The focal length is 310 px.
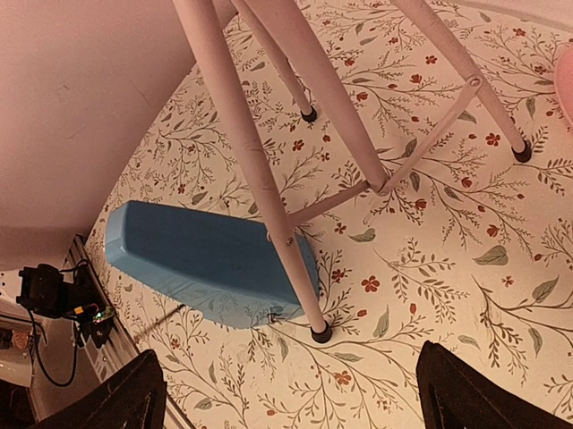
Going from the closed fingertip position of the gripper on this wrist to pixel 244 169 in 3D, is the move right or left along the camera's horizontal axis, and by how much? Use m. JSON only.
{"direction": "left", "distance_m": 0.021}

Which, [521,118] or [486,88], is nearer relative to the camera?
[486,88]

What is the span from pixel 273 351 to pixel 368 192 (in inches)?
7.80

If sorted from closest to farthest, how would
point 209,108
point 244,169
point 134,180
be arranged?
point 244,169 → point 209,108 → point 134,180

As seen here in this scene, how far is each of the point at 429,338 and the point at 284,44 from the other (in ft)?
0.839

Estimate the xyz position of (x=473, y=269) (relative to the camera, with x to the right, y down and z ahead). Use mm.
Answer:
(168, 52, 240)

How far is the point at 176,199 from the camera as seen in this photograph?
467 mm

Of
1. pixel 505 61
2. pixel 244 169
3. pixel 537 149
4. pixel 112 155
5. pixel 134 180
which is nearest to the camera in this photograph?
pixel 244 169

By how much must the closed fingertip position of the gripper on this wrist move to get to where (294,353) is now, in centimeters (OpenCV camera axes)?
(0.5, 9.3, 19.9)

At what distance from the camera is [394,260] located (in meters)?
0.280

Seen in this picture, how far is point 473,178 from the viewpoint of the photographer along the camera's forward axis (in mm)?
266

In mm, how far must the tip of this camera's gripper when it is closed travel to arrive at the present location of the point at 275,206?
82

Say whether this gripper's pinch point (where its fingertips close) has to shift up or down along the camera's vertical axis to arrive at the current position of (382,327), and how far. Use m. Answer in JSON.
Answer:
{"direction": "down", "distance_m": 0.055}

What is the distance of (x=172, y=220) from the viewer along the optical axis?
0.198m

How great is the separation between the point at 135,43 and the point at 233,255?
1.996ft

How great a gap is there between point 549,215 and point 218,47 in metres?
0.303

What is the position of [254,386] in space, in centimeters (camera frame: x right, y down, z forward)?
(-3.7, 19.2, 29.8)

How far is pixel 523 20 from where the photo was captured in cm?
28.0

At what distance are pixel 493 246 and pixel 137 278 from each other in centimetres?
29.6

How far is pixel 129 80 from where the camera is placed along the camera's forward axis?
58.8cm

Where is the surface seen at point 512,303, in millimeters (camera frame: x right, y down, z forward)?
(198, 80, 211)

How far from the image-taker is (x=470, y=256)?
244mm

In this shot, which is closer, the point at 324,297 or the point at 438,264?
the point at 438,264

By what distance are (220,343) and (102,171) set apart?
0.531 m

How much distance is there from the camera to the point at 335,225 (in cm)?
32.3

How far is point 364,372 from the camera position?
0.254 metres
